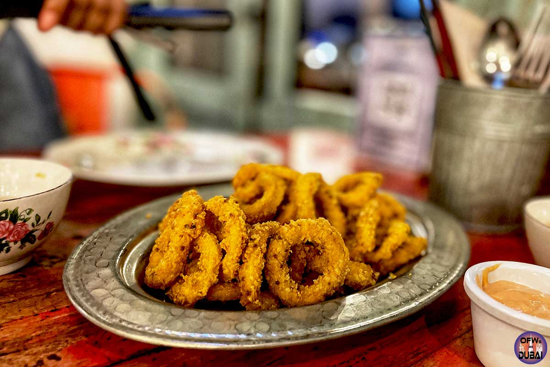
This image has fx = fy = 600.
How far is it from the fried calamari ring at (x=175, y=240) over to the pile of calamari rings at (x=281, y=240)?
A. 14.8cm
B. 6.8cm
C. 3.1cm
B.
which of the fried calamari ring at (x=175, y=240) and the spoon does the camera see from farther away
A. the spoon
B. the fried calamari ring
A.
Please report the distance between the lens and the point at (x=356, y=281).
A. 40.2cm
B. 18.7cm
A.
Which one is less deep in the scene, the white plate in background at (x=160, y=157) or the hammered metal plate at (x=200, y=328)?
A. the white plate in background
B. the hammered metal plate
B.
how far is the hammered metal plate at (x=200, y=328) from the spoon at (x=498, y=52) in real life
A. 85.8cm
B. 40.1cm
B.
Give me the range from the camera to the point at (x=15, y=122).
A. 97.8cm
B. 140.0cm
C. 200.4cm
A.
What's the camera's distance to the pile of calamari rings?
A. 38.3cm
B. 26.5cm
A.
How much distance separates the camera from the point at (x=201, y=288)?
A. 62.6cm
B. 22.4cm
C. 37.4cm
C.
